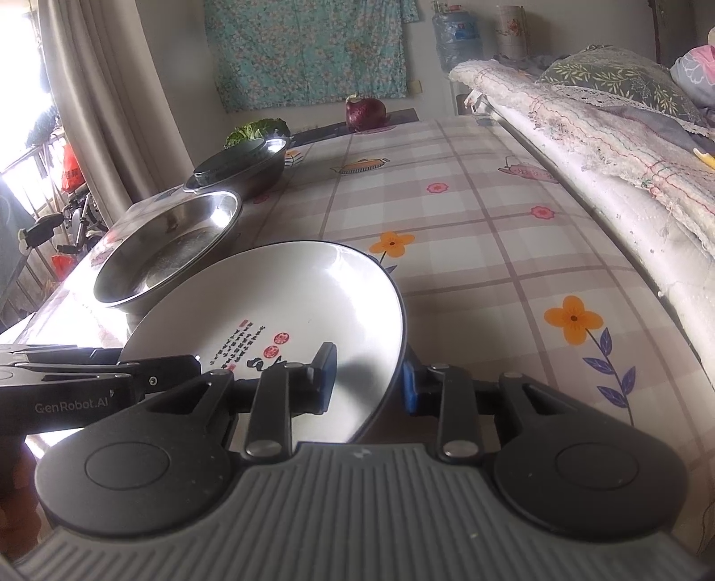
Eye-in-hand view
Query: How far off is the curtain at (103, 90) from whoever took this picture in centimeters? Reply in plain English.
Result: 112.6 cm or so.
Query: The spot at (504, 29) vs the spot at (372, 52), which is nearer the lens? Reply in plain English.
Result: The nearer one is the spot at (504, 29).
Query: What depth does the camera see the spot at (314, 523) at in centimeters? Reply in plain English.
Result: Around 3.8 cm.
